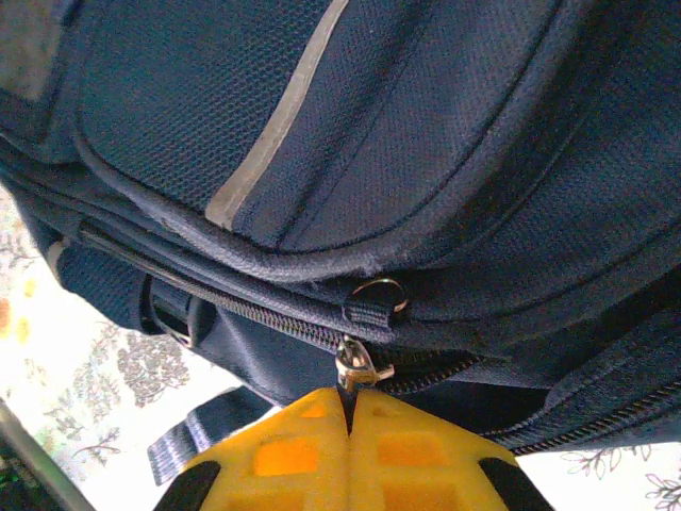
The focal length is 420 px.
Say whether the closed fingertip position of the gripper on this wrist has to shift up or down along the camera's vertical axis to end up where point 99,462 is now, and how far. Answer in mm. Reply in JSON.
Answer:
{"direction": "down", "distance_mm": 113}

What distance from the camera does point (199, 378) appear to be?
0.252 m

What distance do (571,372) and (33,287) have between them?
42.6cm

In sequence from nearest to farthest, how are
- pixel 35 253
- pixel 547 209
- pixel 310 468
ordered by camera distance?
1. pixel 310 468
2. pixel 547 209
3. pixel 35 253

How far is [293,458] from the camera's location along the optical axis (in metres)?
0.072

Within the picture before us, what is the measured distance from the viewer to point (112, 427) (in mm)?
290

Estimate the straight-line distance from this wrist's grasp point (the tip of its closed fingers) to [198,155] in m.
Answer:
0.078

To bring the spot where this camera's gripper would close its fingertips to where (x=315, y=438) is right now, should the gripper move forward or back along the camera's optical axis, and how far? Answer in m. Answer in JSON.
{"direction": "back", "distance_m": 0.023}

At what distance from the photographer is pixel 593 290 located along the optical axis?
0.087 m

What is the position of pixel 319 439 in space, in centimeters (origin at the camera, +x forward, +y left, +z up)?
(7.0, 0.4, -3.1)

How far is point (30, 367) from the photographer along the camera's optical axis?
356mm

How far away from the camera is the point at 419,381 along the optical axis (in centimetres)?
10.0

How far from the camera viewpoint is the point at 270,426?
0.074 m

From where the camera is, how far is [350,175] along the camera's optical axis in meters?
0.092

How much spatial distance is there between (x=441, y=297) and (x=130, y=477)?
284 mm

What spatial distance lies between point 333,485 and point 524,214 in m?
0.068

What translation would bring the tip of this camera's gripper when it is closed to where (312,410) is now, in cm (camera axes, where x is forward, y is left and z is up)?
(-1.3, 0.7, 0.6)

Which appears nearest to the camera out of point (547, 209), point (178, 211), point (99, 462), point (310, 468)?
point (310, 468)

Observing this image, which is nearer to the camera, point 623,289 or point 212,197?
point 623,289

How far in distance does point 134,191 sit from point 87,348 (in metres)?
0.252

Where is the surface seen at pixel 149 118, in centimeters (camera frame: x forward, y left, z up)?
(12.7, 6.0, 4.2)

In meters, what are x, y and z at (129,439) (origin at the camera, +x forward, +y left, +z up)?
(0.280, 0.146, -0.125)

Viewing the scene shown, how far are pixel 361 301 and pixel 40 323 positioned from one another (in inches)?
14.78

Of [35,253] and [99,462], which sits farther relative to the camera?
[35,253]

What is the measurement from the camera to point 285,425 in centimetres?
7.5

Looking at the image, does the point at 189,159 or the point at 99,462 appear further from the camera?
the point at 99,462

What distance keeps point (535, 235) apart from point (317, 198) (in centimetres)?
4.9
